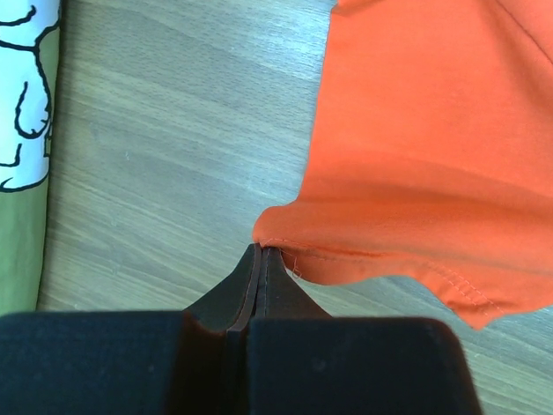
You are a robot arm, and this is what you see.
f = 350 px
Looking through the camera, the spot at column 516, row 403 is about twenty centimetres away.
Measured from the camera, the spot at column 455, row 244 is seventeen centimetres away.
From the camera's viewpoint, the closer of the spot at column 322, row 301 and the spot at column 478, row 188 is the spot at column 478, row 188.
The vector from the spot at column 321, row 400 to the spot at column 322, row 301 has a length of nineteen centimetres.
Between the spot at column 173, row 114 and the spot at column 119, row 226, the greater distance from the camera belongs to the spot at column 119, row 226.
